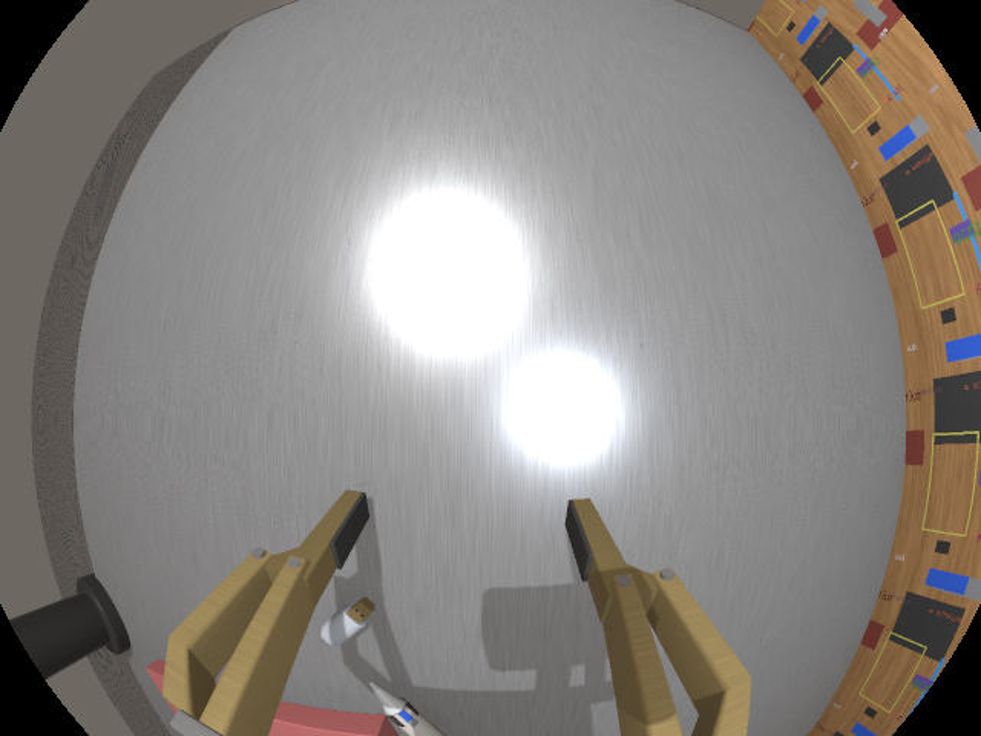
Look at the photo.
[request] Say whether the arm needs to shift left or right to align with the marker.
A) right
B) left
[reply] B) left
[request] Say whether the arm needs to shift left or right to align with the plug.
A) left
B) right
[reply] A) left
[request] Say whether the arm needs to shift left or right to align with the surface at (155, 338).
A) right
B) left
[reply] B) left
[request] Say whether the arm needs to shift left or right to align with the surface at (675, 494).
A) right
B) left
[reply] A) right
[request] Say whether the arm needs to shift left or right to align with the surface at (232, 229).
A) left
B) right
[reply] A) left
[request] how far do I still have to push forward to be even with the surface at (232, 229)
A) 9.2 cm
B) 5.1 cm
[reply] B) 5.1 cm
